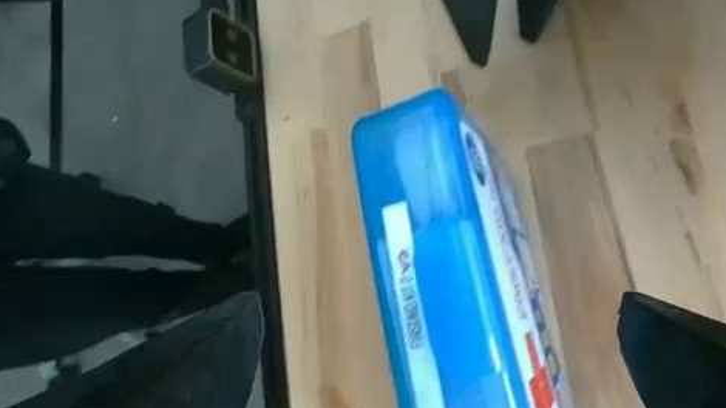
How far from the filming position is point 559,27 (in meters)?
0.30

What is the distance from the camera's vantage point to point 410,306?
0.16 metres

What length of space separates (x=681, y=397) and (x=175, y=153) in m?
1.60

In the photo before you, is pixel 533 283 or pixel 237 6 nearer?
pixel 533 283

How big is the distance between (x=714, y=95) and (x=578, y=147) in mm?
72

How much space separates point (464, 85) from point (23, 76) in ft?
7.18

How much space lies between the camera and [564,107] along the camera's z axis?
0.29m

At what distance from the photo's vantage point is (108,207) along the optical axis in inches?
37.41

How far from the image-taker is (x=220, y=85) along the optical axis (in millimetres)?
380

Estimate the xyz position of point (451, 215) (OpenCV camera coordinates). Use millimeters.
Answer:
(30, 4, 167)

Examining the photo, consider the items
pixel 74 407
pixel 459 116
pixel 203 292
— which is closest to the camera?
pixel 74 407

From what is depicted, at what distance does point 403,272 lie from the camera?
168mm

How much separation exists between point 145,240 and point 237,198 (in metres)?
0.40

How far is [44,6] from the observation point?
2026 millimetres

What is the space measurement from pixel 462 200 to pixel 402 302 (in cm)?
4.0

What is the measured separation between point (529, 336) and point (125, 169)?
1.67 meters

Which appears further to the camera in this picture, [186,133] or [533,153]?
[186,133]

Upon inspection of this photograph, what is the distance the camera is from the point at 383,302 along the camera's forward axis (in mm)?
171

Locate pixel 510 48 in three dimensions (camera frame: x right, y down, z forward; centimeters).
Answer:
(9.2, -9.6, 31.0)

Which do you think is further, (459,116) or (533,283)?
(533,283)

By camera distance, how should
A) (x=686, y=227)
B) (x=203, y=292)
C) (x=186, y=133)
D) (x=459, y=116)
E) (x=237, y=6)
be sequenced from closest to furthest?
(x=459, y=116)
(x=686, y=227)
(x=237, y=6)
(x=203, y=292)
(x=186, y=133)

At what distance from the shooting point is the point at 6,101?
2.03m

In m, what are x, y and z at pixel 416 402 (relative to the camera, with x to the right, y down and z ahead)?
(0.017, 0.064, 0.158)
